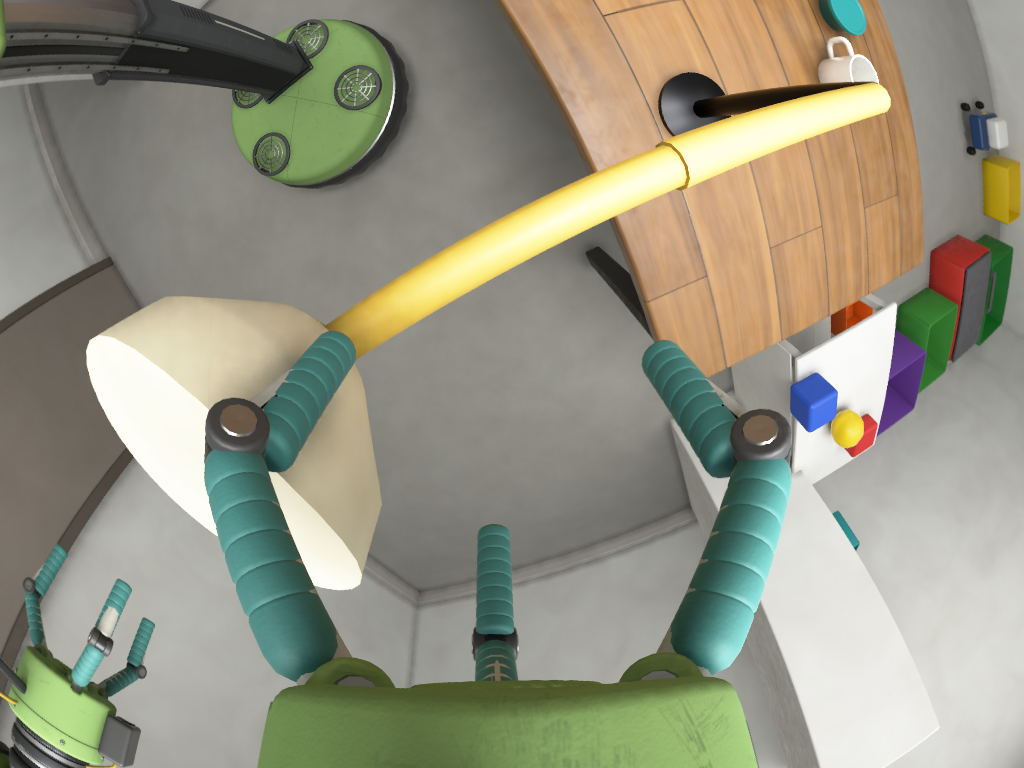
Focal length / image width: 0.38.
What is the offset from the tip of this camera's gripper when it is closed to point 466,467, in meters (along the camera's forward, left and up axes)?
(1.713, 0.216, -0.391)

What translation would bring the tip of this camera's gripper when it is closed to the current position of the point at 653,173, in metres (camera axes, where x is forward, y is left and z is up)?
(0.014, -0.066, 0.106)

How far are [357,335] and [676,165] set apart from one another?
15.9 cm

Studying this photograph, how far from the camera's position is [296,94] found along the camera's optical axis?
76.0 centimetres

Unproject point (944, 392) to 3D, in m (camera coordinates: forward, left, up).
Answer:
(1.487, -3.044, -0.060)

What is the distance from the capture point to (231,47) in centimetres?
41.9

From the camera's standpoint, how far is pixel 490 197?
47.06 inches

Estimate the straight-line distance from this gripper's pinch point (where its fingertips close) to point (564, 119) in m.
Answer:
0.524

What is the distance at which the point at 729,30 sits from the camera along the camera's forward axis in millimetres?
345

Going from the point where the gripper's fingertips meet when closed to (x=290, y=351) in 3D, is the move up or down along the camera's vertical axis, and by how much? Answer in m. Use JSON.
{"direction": "up", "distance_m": 0.025}

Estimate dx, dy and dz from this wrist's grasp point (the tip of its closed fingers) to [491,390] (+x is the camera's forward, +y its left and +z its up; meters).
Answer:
(1.480, 0.080, -0.012)

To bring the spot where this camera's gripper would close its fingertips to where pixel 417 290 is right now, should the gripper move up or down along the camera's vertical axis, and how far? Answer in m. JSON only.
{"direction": "up", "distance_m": 0.053}

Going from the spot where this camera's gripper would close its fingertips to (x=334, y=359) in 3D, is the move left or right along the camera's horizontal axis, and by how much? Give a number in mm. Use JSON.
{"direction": "left", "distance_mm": 43}

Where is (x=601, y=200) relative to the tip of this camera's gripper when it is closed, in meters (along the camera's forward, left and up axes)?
(0.017, -0.042, 0.091)

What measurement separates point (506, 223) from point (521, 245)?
11mm

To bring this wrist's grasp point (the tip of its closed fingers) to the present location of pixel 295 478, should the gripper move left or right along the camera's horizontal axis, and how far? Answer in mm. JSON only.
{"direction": "left", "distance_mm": 51}

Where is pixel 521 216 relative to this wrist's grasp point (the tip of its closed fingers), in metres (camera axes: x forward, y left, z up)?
(0.020, -0.009, 0.083)

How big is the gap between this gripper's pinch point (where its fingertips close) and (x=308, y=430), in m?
0.065

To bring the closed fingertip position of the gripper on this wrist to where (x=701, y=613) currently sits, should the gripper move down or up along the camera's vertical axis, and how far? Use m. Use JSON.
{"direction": "down", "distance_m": 0.022}

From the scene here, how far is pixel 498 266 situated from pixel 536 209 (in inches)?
1.13
